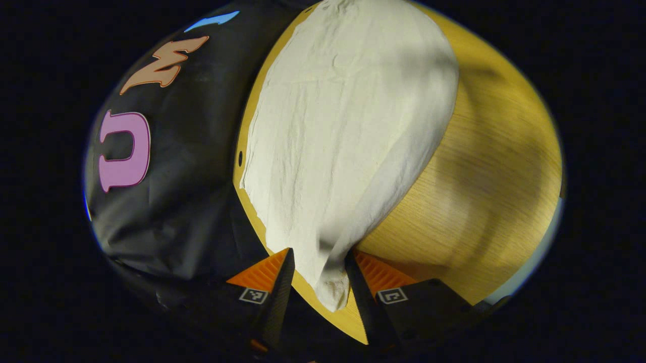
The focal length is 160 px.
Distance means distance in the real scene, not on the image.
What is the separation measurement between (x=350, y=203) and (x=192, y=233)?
1.938 feet

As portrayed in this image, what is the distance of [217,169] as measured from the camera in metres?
0.476

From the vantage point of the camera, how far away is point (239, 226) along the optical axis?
1.861ft

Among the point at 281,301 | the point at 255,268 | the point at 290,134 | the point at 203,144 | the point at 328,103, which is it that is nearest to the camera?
the point at 281,301

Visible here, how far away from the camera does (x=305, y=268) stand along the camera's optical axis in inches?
6.86

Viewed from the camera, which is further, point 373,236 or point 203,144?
point 203,144

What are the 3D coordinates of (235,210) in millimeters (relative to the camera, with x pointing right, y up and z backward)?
(-340, -117, -554)

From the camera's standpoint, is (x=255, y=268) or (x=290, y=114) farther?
(x=290, y=114)

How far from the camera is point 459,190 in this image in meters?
0.068

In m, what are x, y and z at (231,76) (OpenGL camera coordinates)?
(-0.325, 0.438, -0.379)

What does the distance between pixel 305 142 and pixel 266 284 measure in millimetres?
151

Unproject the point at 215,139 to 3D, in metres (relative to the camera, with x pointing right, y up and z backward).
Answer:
(-0.359, 0.169, -0.435)

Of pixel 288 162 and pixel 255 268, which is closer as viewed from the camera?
pixel 255 268

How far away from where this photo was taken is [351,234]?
120 mm

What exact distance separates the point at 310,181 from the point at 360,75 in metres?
0.123

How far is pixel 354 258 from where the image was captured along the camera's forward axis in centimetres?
11.2

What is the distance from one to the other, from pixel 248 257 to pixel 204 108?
26.43 inches

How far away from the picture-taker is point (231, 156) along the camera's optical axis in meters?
0.512

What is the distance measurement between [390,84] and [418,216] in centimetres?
10.5

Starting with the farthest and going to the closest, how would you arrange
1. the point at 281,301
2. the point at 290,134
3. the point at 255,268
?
1. the point at 290,134
2. the point at 255,268
3. the point at 281,301

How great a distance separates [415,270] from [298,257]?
144mm

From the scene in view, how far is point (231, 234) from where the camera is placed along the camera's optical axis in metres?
0.536

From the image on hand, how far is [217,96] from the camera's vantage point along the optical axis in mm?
379
